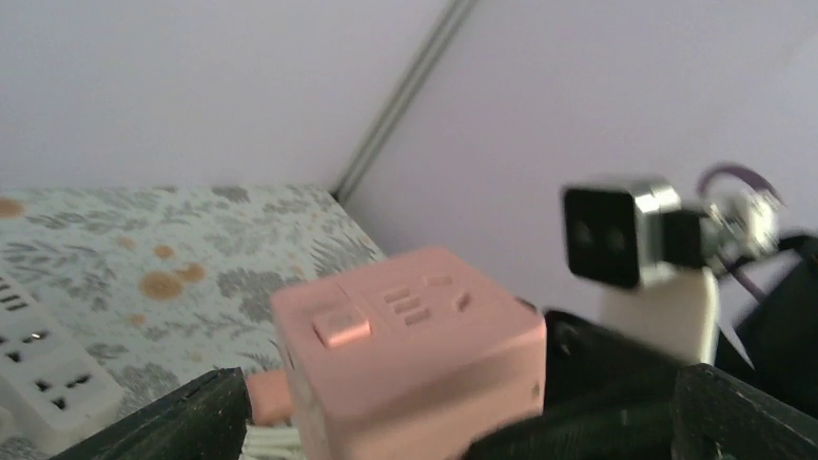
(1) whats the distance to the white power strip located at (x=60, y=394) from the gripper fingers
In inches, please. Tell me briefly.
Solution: It's 14.8 in.
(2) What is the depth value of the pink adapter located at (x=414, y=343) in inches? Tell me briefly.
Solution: 4.4 in.
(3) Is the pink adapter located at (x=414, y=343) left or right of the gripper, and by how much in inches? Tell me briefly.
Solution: Estimate: 0.4 in to the left.
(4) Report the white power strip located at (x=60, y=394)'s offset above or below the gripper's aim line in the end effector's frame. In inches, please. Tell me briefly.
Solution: The gripper should go 7.0 in down.
